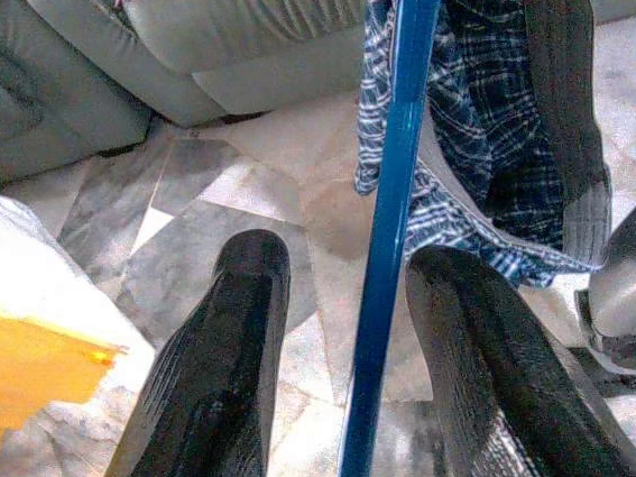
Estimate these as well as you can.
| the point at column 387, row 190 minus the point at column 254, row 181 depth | -37.9 in |
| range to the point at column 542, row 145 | 11.9 in |
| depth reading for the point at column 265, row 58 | 35.1 in |
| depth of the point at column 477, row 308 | 2.8 in |
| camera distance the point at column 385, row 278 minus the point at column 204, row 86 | -34.3 in |
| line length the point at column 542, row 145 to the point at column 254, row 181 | 32.3 in |
